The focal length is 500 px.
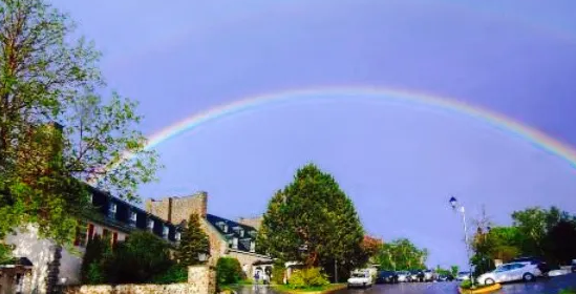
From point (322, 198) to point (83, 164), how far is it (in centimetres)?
3211

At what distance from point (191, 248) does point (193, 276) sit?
22.1 metres

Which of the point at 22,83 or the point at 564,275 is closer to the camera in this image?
the point at 22,83

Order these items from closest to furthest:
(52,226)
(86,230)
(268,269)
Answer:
(52,226), (86,230), (268,269)

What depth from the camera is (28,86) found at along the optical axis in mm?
26277

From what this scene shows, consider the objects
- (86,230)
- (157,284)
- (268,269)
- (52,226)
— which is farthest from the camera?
(268,269)

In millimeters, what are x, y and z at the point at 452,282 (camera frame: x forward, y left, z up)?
(54961, -18209, -15018)

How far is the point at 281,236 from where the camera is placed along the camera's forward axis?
55487 millimetres

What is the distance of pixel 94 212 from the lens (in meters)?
37.9

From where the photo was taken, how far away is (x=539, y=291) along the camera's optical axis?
94.6ft

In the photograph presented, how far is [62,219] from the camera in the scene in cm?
2644

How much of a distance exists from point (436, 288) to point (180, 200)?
1608 inches

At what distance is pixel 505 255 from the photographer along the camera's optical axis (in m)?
67.5

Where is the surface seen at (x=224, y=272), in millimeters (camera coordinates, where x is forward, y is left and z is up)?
(59370, 7481, -14710)

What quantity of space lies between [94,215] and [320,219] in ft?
81.6

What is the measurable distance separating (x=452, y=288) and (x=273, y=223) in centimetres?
2284

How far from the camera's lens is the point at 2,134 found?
2584 centimetres

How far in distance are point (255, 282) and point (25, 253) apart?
3289 cm

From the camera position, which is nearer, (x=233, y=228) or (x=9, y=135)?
(x=9, y=135)

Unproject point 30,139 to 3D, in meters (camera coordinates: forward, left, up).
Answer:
(26.70, 13.31, 0.40)

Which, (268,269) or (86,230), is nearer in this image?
(86,230)

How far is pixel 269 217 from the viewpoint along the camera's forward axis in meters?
58.4

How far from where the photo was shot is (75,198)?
28.6 metres
